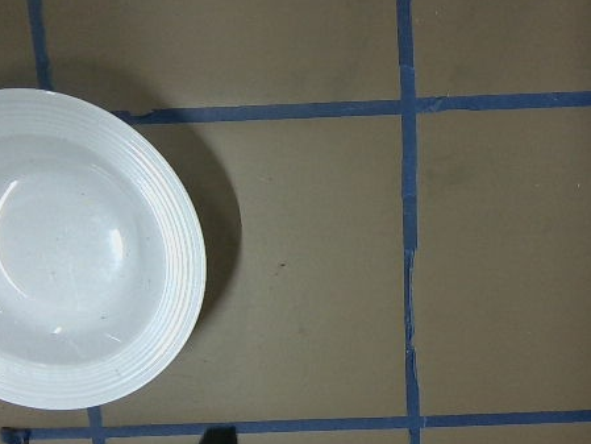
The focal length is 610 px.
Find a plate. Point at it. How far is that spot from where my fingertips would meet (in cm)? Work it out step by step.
Where the fingertips would meet: at (421, 441), depth ≈ 16.0 cm
Plate: at (62, 249), depth ≈ 43.2 cm
Forward = object depth - fingertip depth = 43.2 - 16.0 = 27.2 cm
Right of the fingertips ≈ -23.7 cm
Down from the fingertips ≈ -3.3 cm
Total distance = √(forward² + right² + down²) = √(27.2² + (-23.7)² + (-3.3)²) = 36.2 cm
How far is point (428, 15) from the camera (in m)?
0.402
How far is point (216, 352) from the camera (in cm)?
45.6
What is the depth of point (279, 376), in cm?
46.0
